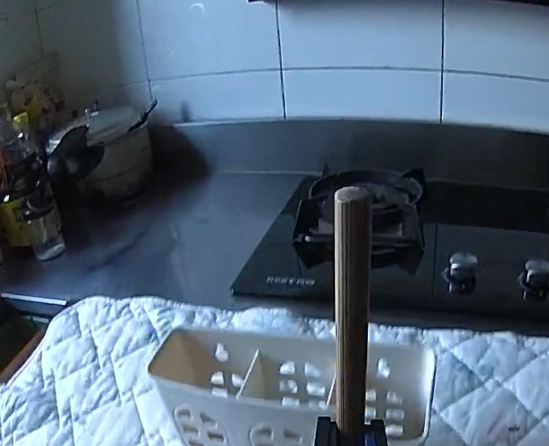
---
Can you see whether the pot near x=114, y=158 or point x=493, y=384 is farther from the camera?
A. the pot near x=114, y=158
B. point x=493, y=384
A
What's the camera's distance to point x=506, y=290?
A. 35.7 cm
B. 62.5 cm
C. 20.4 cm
B
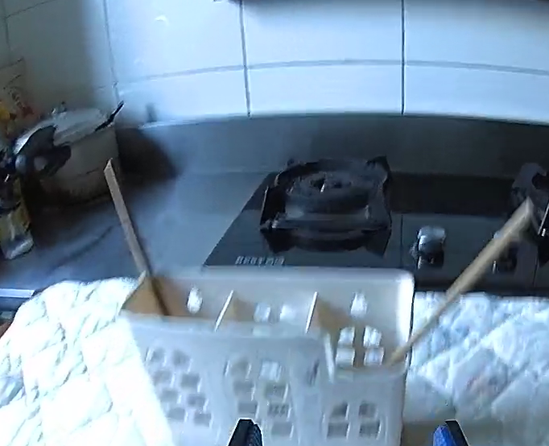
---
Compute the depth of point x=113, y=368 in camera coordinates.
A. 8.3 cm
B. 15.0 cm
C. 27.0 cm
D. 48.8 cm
D
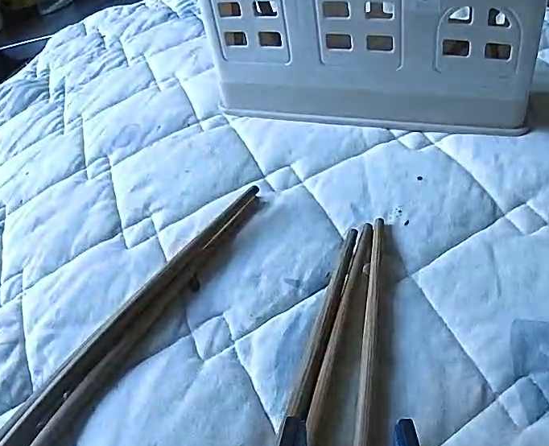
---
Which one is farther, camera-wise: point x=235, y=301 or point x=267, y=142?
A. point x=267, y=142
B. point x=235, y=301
A
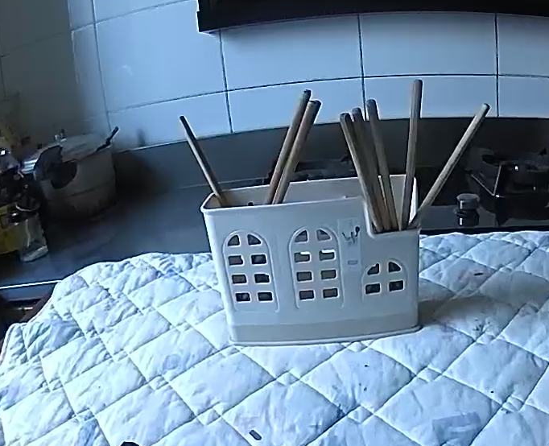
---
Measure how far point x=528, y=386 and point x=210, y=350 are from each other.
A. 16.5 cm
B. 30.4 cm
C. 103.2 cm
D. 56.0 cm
B
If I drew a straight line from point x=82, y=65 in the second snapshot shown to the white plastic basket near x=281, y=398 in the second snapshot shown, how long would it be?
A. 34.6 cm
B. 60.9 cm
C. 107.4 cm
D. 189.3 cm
C
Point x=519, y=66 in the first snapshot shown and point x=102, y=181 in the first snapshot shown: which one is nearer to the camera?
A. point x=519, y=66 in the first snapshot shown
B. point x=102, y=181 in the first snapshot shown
A
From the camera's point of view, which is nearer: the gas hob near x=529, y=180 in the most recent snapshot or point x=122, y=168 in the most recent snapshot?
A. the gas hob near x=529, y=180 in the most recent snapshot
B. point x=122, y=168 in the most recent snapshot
A
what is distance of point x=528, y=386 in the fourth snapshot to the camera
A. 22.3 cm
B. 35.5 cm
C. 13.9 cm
B
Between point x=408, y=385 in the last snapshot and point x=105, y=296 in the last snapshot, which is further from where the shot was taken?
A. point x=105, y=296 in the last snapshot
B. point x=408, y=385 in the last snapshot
A
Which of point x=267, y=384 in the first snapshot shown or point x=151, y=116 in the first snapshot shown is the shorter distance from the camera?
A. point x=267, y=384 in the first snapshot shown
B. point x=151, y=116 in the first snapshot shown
A
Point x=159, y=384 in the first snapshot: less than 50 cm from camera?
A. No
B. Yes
B
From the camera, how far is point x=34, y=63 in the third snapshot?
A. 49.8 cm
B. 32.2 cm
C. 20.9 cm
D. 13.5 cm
A
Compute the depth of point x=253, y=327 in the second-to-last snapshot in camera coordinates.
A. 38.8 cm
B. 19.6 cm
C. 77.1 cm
B
